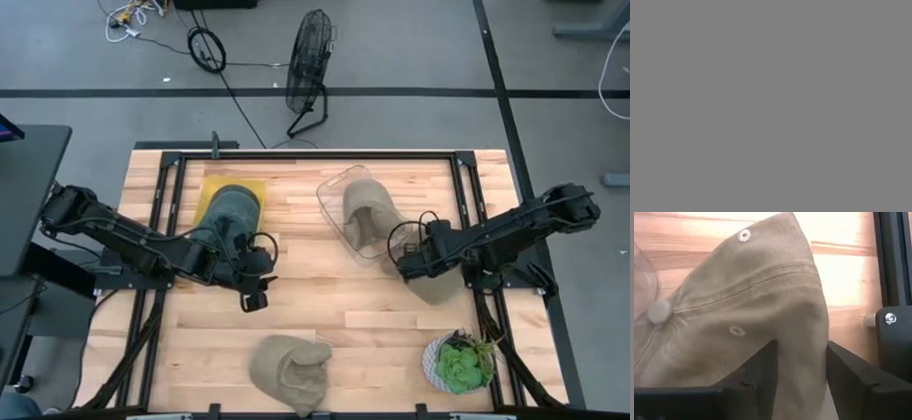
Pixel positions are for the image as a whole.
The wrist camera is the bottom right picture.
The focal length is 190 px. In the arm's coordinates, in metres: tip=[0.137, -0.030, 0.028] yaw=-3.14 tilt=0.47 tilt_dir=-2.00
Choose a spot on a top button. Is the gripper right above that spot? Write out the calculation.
Top button: pixel (659, 311)
Where the gripper would land: (803, 348)
Gap right in the image ≈ -0.088 m
Gap up in the image ≈ 0.022 m
Image right, in the arm's axes = (cos(yaw), sin(yaw)) = (cos(-3.14), sin(-3.14)) = (-1.000, -0.002)
Image up, in the arm's axes = (-sin(yaw), cos(yaw)) = (0.002, -1.000)
Move = gap right · image right + gap up · image up = -0.088 · (-1.000, -0.002) + 0.022 · (0.002, -1.000) = (0.088, -0.022) m
Target = tip + move = (0.137, -0.030) + (0.088, -0.022) = (0.225, -0.052) m
Length of the move = √(0.088² + (-0.022)²) = 0.091 m
Lined up (within 0.02 m)? 0.091 ≥ 0.02, so no
